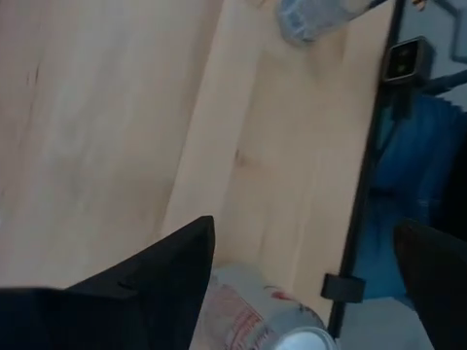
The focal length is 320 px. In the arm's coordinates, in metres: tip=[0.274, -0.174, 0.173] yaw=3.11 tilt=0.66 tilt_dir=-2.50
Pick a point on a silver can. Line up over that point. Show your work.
Silver can: at (254, 319)
Going straight down, the gripper lands at: (181, 208)
Offset right in the picture ~ 0.027 m
Offset up in the picture ~ -0.069 m
Picture right, in the arm's axes = (cos(yaw), sin(yaw)) = (cos(3.11), sin(3.11)) = (-1.000, 0.032)
Picture up, in the arm's axes = (-sin(yaw), cos(yaw)) = (-0.032, -1.000)
Move = offset right * picture right + offset up * picture up = 0.027 * (-1.000, 0.032) + (-0.069) * (-0.032, -1.000) = (-0.025, 0.070) m
New position = tip + move = (0.274, -0.174) + (-0.025, 0.070) = (0.249, -0.104) m
Distance to move = sqrt((-0.025)**2 + 0.070**2) = 0.074 m
Lined up already (within 0.02 m)? 0.074 >= 0.02, so no
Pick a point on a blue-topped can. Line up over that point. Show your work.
Blue-topped can: at (308, 17)
Going straight down, the gripper lands at: (181, 208)
Offset right in the picture ~ 0.092 m
Offset up in the picture ~ 0.164 m
Picture right, in the arm's axes = (cos(yaw), sin(yaw)) = (cos(3.11), sin(3.11)) = (-1.000, 0.032)
Picture up, in the arm's axes = (-sin(yaw), cos(yaw)) = (-0.032, -1.000)
Move = offset right * picture right + offset up * picture up = 0.092 * (-1.000, 0.032) + 0.164 * (-0.032, -1.000) = (-0.097, -0.161) m
New position = tip + move = (0.274, -0.174) + (-0.097, -0.161) = (0.177, -0.335) m
Distance to move = sqrt((-0.097)**2 + (-0.161)**2) = 0.188 m
Lined up already (within 0.02 m)? 0.188 >= 0.02, so no
